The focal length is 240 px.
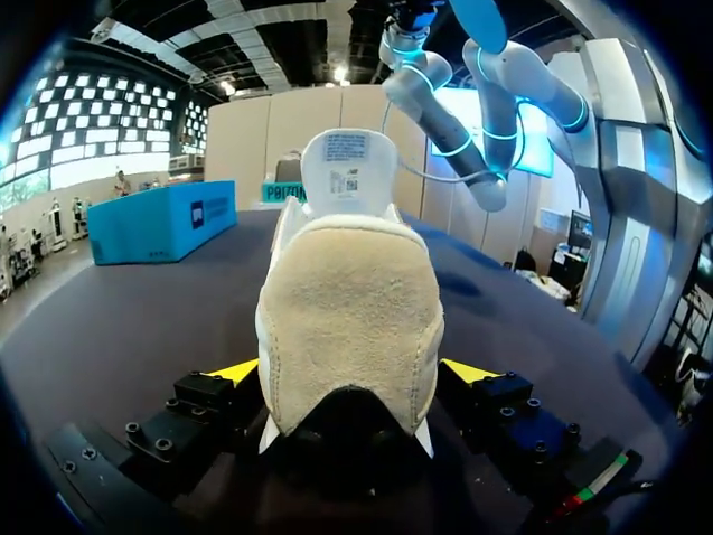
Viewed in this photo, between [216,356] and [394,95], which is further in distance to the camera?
[394,95]

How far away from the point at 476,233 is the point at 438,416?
2.531 meters

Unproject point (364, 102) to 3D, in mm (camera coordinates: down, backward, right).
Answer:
(-1541, -1819, 75)

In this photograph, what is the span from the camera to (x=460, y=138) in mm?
447

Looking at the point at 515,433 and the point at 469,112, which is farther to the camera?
the point at 469,112

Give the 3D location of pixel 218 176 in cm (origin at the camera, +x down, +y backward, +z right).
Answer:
(-103.5, -219.8, -154.3)

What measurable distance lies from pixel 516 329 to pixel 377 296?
0.789 ft

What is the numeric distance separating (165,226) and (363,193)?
37.1 centimetres

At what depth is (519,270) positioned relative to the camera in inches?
79.87

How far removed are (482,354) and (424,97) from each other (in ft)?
1.645

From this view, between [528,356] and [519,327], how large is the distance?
0.182ft

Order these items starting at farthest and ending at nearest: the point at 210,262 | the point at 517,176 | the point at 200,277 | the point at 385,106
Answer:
the point at 517,176 > the point at 385,106 > the point at 210,262 > the point at 200,277

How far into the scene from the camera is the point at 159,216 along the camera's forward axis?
0.302m

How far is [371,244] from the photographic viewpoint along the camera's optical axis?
0.215 ft

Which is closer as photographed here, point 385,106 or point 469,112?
point 469,112

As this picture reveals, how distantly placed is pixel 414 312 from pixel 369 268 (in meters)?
0.018

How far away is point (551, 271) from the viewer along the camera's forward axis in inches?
72.79

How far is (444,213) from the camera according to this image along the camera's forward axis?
2180 mm

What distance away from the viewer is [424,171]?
2013mm

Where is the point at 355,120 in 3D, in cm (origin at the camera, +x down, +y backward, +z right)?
(-137.7, -190.9, -0.9)

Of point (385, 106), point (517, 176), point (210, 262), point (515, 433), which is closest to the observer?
point (515, 433)

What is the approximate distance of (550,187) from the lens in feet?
6.636

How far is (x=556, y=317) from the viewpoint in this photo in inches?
9.33
